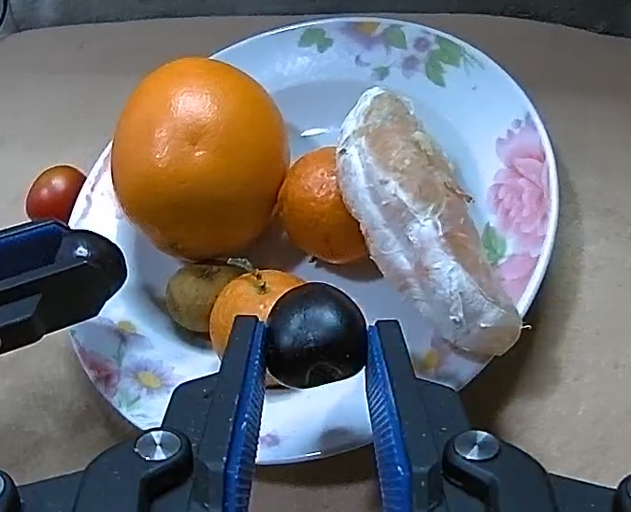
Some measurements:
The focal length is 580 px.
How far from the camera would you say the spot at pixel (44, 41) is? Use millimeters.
352 millimeters
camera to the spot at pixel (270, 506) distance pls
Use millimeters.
167 millimeters
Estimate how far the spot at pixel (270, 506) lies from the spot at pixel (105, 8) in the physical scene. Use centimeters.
31.2 centimeters
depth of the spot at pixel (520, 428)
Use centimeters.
15.7 centimeters
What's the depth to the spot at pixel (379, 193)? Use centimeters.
14.2 centimeters
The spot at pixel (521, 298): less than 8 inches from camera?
yes
